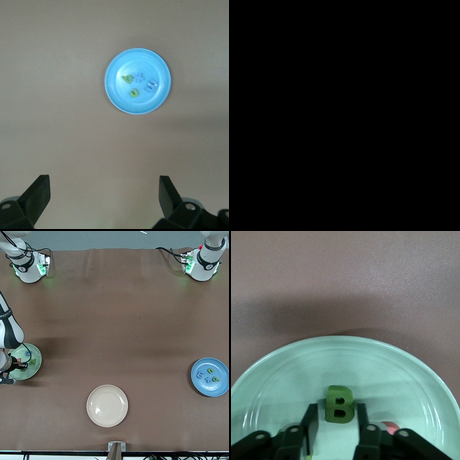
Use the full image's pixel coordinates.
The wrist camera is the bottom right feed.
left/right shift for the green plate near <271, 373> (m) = 0.052 to the left
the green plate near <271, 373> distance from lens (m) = 0.148
